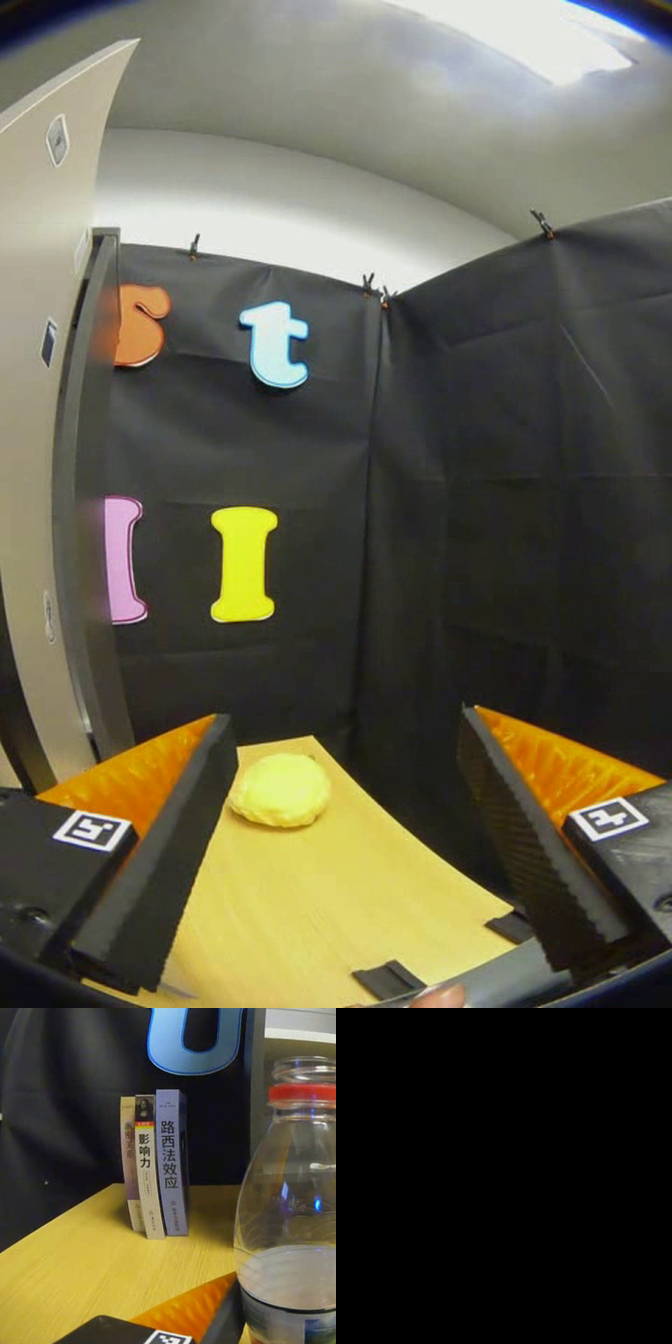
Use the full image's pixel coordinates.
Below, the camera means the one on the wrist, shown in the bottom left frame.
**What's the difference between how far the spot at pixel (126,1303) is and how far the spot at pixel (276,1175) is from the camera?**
19.9cm, approximately.

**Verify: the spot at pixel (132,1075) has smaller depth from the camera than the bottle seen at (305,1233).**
No.

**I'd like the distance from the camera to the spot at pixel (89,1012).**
It's 73.3cm away.

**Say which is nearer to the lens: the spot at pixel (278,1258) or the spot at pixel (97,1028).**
The spot at pixel (278,1258), by the look of it.

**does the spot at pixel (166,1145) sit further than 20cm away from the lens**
Yes.

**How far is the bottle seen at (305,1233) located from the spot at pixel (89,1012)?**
92.7cm

